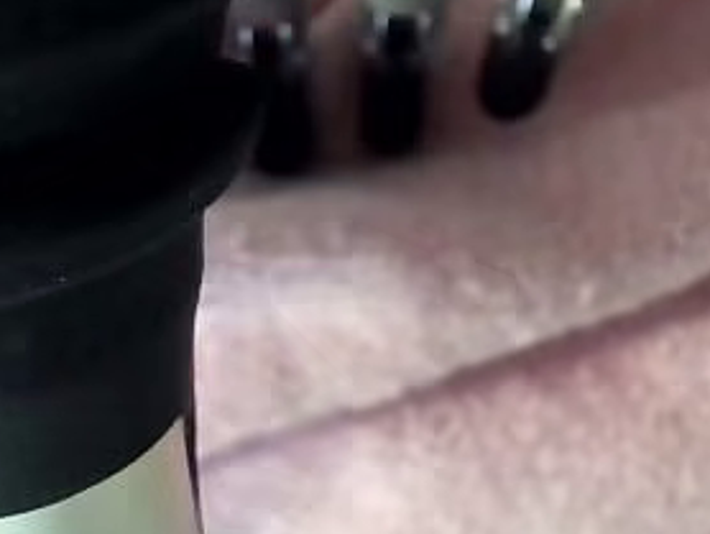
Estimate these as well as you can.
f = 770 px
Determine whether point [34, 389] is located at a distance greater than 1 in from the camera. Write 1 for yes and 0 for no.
1
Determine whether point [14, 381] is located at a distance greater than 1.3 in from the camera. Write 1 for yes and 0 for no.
1
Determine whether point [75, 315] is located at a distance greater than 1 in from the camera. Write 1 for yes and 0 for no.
1
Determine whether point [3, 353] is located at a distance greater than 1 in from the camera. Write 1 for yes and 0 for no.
1
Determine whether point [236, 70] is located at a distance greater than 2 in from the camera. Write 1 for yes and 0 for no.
1
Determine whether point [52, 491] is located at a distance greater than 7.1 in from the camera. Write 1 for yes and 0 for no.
0
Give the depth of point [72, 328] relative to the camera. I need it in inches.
approx. 2.6 in
